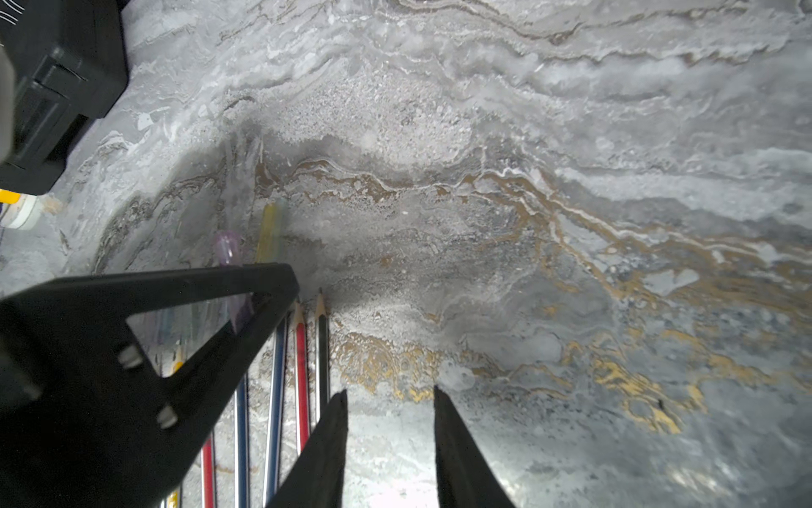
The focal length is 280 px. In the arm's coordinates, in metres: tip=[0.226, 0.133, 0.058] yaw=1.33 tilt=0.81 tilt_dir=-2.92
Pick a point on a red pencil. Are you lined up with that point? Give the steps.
Red pencil: at (303, 415)
Where the gripper would land if lowered straight down: (394, 410)
Gap right in the image ~ -0.083 m
Gap up in the image ~ -0.023 m
Image right, in the arm's axes = (cos(yaw), sin(yaw)) = (cos(1.33), sin(1.33)) = (0.238, 0.971)
Image up, in the arm's axes = (-sin(yaw), cos(yaw)) = (-0.971, 0.238)
Move = gap right * image right + gap up * image up = -0.083 * (0.238, 0.971) + (-0.023) * (-0.971, 0.238) = (0.003, -0.086) m
Goal = tip + move = (0.226, 0.133) + (0.003, -0.086) = (0.229, 0.047) m
Distance to move = sqrt(0.003**2 + (-0.086)**2) = 0.086 m
Lined up (within 0.02 m)? 0.086 >= 0.02, so no
